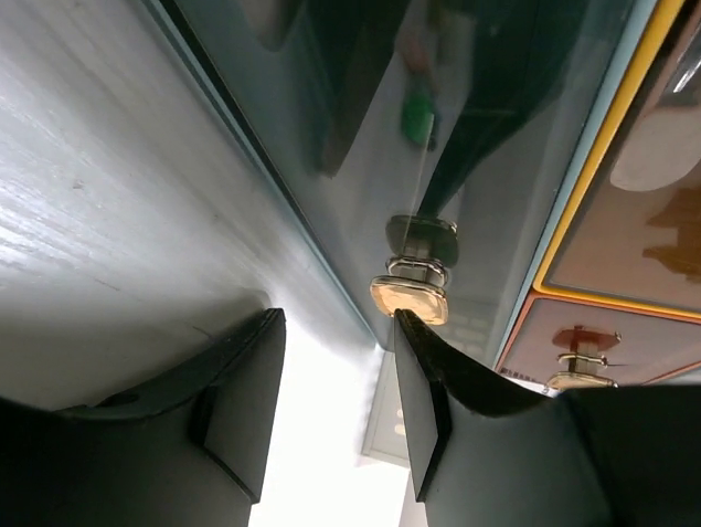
Input: Determine the additional camera distance of the point at (x=365, y=467) over the point at (x=28, y=105). Use inches. Roughly is fine. Tell me briefly.
Output: 11 inches behind.
Input: Out of the point at (x=580, y=214) and the point at (x=87, y=475), which is closer in? Answer in a sentence.
Output: Pretty sure it's the point at (x=87, y=475).
Input: Of the point at (x=427, y=301) and the point at (x=616, y=102), is the latter farther from the camera? (yes/no)
Output: No
Input: Checking: how far is the point at (x=51, y=113) from my camera right now? Use inches. Roughly is fine. Answer in a sentence.
Output: I'd say 3 inches.
Input: Tell me the distance between the point at (x=427, y=301) and the point at (x=580, y=214). Use inches. Roughly is fine. Tell me briefly.
Output: Straight line: 2 inches.
